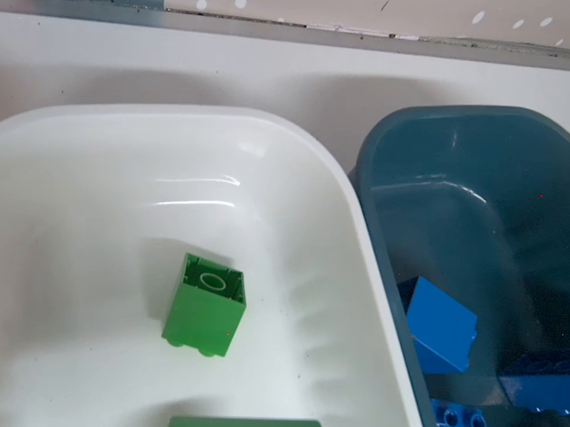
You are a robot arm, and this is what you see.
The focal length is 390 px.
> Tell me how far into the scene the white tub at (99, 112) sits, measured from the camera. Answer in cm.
Roughly 14.6 cm.
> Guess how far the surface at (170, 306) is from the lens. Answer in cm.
Roughly 17.0 cm.
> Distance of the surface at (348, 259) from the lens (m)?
Roughly 0.177 m.
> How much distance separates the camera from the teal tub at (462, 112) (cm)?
Roughly 22.7 cm.
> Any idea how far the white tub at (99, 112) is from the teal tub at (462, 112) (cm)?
Roughly 18.3 cm.
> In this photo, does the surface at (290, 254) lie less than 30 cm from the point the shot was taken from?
Yes.
